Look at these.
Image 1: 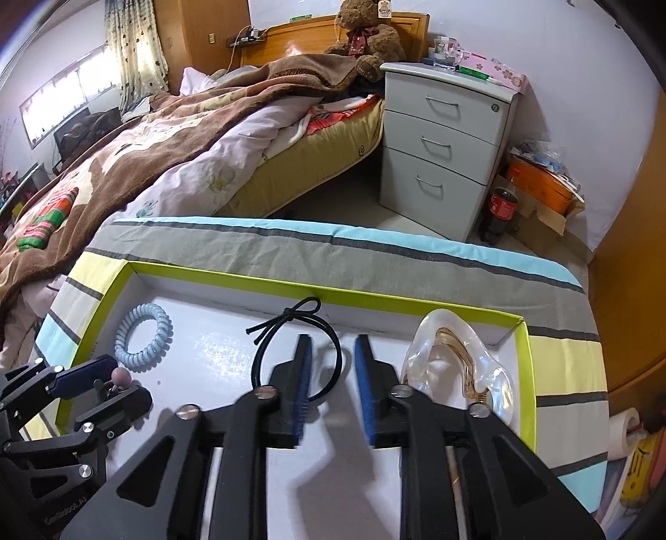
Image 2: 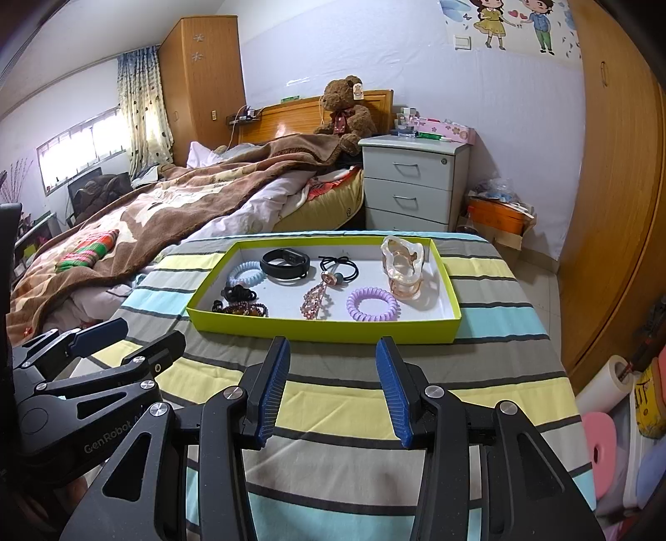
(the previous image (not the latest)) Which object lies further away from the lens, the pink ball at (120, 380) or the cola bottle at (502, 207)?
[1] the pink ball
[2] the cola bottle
[2]
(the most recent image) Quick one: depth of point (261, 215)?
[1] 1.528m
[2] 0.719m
[2]
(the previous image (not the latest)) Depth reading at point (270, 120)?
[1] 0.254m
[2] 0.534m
[2]
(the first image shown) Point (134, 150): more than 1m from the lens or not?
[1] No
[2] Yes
[1]
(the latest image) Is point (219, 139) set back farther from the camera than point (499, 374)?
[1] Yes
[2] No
[1]
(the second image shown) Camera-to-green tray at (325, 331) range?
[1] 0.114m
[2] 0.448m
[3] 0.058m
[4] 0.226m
[4]
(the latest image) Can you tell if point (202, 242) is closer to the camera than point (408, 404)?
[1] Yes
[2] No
[2]
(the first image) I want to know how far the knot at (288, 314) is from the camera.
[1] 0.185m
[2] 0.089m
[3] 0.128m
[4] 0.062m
[3]
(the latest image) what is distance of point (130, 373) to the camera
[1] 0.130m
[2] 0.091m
[2]
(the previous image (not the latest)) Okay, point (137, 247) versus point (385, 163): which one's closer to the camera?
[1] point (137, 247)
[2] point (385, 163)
[1]
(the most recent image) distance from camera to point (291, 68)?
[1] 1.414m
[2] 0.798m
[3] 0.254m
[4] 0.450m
[1]
